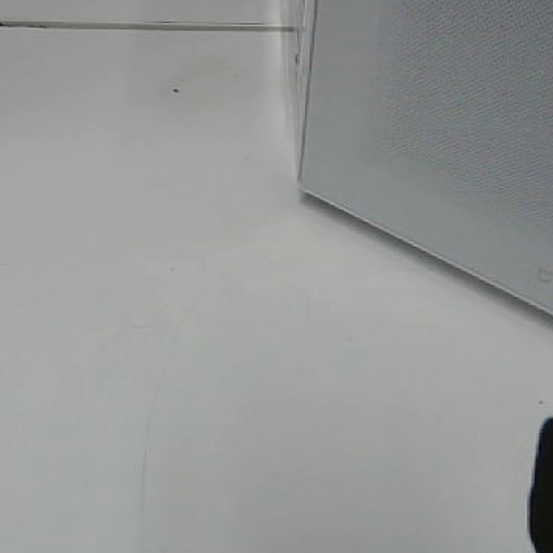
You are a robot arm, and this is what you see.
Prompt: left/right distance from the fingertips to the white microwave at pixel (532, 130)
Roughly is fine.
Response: right 15 cm

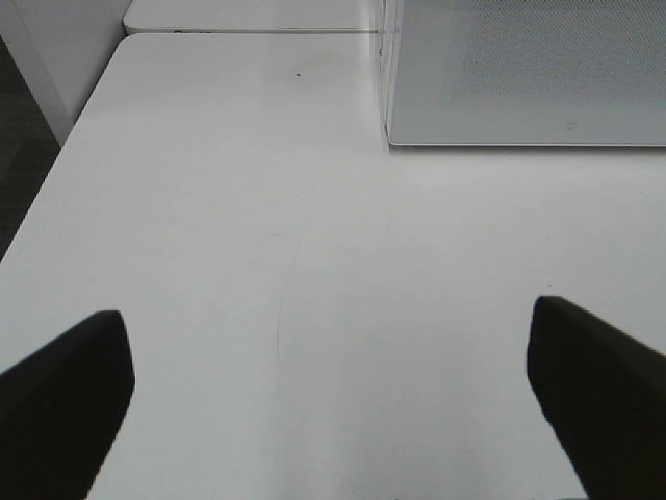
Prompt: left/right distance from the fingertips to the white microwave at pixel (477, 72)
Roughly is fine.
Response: right 14 cm

